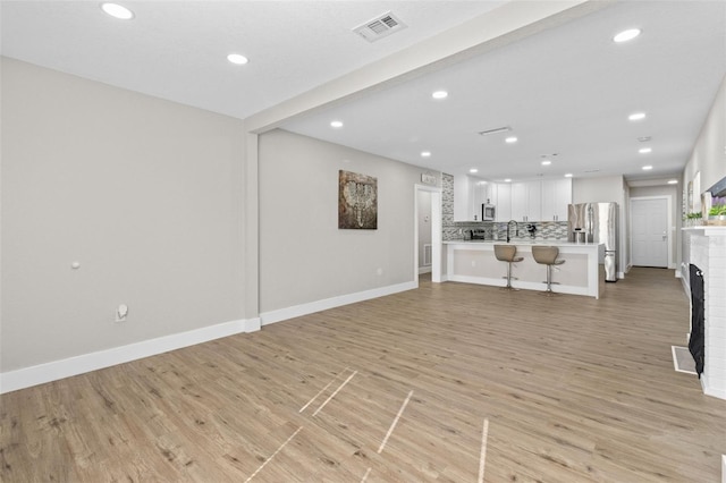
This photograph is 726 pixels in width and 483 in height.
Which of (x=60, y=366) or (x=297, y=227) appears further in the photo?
(x=297, y=227)

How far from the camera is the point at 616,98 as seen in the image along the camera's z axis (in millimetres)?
3578

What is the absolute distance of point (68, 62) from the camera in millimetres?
2812

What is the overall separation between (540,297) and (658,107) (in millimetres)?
3412

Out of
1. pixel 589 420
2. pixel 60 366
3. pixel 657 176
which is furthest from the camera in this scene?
pixel 657 176

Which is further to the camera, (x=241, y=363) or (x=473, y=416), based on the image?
(x=241, y=363)

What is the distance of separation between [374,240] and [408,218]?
3.76ft

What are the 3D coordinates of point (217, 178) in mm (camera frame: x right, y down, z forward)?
(-1682, -727, 3996)

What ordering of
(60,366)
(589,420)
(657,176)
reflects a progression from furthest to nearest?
(657,176), (60,366), (589,420)

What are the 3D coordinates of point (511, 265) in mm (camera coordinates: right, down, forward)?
(3081, 508, 7207)

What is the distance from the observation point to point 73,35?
2.42 m

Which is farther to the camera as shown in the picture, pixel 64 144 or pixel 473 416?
pixel 64 144

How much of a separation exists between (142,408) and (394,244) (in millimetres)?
4842

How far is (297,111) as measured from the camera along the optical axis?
3520mm

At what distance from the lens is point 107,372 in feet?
10.0

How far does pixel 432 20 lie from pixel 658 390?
3124mm

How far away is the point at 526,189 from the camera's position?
934 cm

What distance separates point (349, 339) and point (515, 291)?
4231mm

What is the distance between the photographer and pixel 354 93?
9.83 feet

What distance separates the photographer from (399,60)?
2650 millimetres

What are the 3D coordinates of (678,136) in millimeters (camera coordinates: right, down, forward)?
(4580, -1521, 5020)

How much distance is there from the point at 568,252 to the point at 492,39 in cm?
548

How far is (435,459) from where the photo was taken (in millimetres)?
1843
